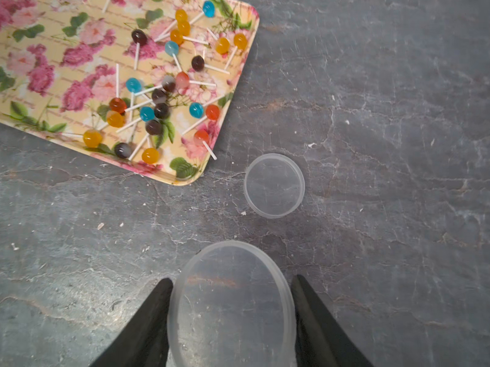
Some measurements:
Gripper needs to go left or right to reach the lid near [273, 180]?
right
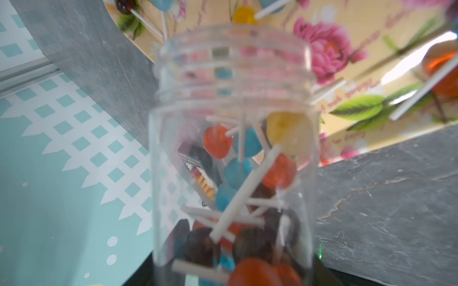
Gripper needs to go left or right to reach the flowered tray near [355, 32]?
right
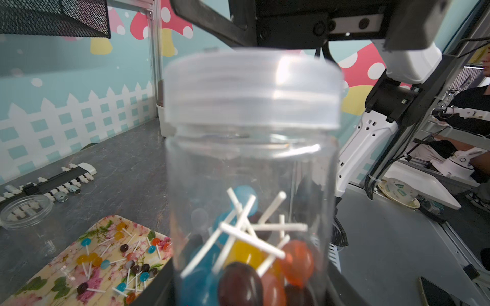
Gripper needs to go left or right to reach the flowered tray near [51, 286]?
left
